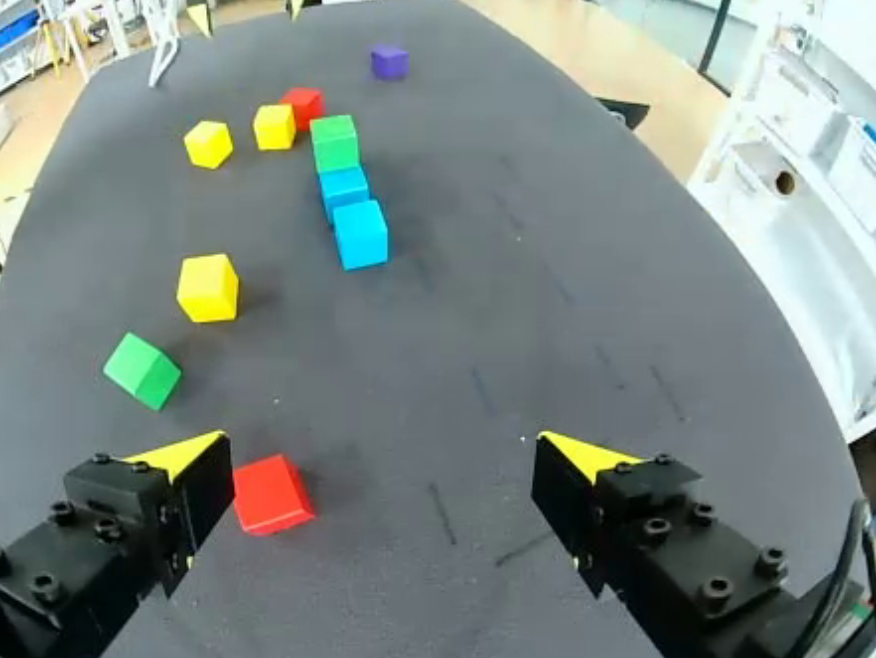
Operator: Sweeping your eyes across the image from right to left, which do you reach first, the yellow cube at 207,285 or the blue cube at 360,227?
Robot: The blue cube
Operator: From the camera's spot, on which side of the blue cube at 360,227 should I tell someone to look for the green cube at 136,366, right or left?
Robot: Left
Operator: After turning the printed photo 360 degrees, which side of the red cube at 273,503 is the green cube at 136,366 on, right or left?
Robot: Left
